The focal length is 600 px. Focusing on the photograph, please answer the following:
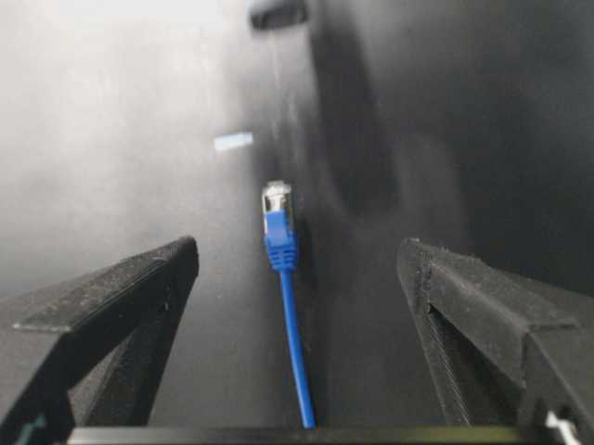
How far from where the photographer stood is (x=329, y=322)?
0.756ft

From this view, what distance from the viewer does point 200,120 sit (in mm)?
269

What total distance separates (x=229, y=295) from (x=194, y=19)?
0.138 metres

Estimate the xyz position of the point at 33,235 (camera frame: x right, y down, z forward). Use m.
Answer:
(-0.112, 0.002, 0.260)

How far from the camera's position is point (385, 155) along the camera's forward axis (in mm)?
252

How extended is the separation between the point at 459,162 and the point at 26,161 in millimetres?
191

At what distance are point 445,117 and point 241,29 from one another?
10.4cm

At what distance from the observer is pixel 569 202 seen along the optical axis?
235 millimetres

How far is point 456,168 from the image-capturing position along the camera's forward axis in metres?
0.245

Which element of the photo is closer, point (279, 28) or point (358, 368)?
point (358, 368)

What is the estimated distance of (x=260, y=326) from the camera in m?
0.234

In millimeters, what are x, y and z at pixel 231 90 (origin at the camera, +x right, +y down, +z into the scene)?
(-28, -64, 272)

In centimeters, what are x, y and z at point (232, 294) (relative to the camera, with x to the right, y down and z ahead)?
(-2.4, 2.5, 24.0)

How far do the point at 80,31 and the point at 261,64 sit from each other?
9.5cm

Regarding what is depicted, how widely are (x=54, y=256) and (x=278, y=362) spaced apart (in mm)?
107

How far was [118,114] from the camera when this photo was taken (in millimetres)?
276

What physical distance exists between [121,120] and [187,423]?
0.138 meters

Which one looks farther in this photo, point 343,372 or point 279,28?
point 279,28

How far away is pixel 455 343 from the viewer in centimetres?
13.5

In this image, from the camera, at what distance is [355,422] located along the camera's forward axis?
21.7 centimetres
